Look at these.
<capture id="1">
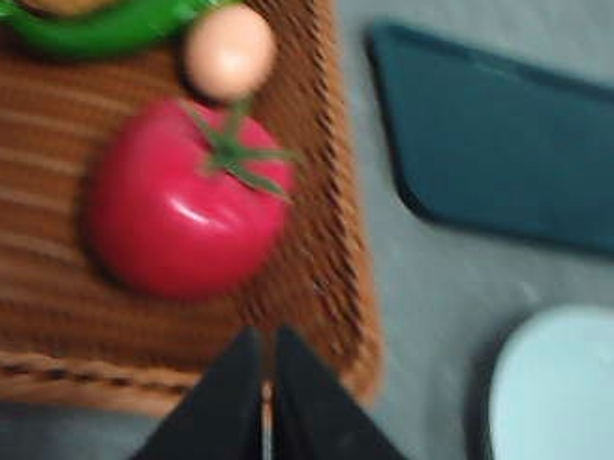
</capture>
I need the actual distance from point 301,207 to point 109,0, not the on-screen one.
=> 14.1 centimetres
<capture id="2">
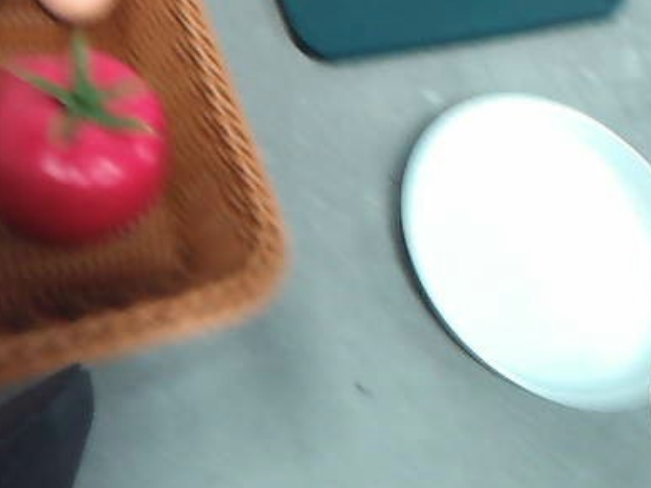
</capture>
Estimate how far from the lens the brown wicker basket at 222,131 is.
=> 34.8 centimetres
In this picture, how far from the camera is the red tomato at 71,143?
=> 30.8 centimetres
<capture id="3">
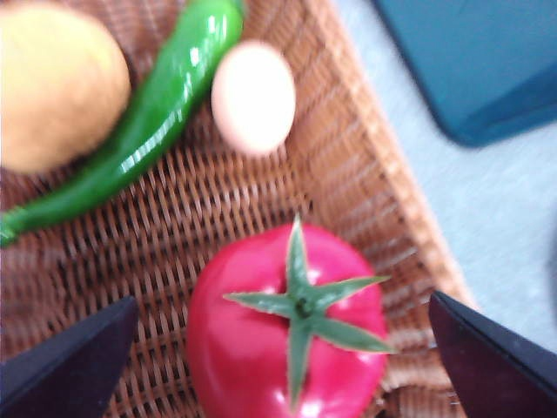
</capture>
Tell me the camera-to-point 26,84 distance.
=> 15.0 centimetres
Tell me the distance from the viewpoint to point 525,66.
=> 27.7 centimetres
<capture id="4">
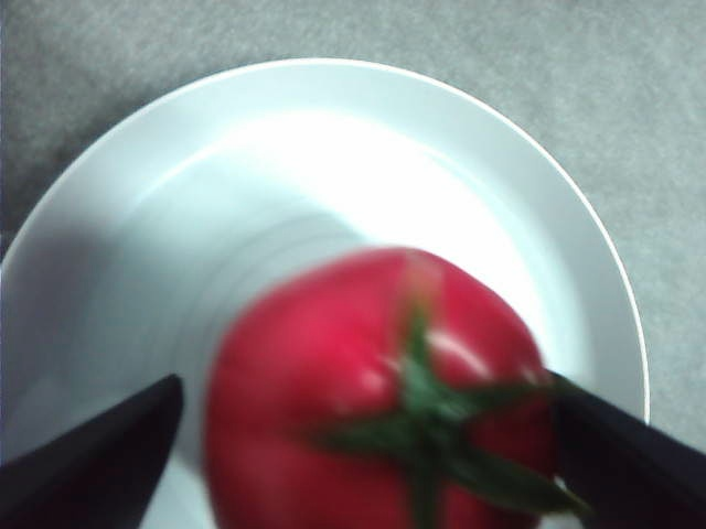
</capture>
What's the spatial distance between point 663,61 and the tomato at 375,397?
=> 20.5 centimetres
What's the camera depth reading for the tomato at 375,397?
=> 8.8 centimetres
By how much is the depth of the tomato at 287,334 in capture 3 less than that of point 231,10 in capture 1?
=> 28.7 centimetres
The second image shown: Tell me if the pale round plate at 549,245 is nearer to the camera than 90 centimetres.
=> Yes
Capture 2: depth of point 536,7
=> 52.2 centimetres
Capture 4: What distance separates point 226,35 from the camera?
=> 16.2 centimetres
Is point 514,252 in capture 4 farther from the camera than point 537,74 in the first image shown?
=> No
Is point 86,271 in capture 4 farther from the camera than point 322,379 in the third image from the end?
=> No
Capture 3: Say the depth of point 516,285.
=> 23.2 centimetres
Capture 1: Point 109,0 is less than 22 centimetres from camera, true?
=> No
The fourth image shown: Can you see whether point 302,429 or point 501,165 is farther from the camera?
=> Point 501,165
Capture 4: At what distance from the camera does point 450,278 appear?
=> 10.3 centimetres
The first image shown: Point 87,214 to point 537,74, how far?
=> 38.6 centimetres
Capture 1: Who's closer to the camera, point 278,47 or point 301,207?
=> Point 301,207
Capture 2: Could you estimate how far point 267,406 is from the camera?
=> 36.8 centimetres
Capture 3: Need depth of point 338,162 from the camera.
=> 19.7 centimetres
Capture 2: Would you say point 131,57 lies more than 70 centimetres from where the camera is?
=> No
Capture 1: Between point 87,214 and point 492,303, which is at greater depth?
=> Point 492,303
